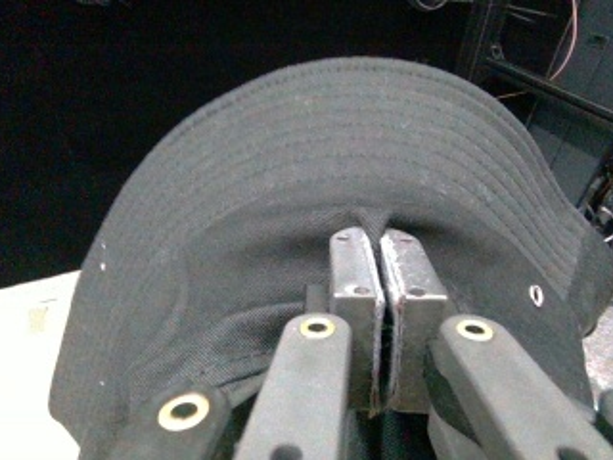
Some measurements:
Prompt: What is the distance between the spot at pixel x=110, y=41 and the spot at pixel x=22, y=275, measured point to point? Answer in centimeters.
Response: 66.6 centimeters

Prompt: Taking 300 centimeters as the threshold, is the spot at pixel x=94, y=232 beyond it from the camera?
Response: No

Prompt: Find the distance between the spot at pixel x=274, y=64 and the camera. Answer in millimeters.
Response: 1093 millimeters

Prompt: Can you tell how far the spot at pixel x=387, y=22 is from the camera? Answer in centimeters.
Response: 116.1 centimeters

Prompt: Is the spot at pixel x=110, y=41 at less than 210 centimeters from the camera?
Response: Yes

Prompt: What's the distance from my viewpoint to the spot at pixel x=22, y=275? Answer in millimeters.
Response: 1145 millimeters

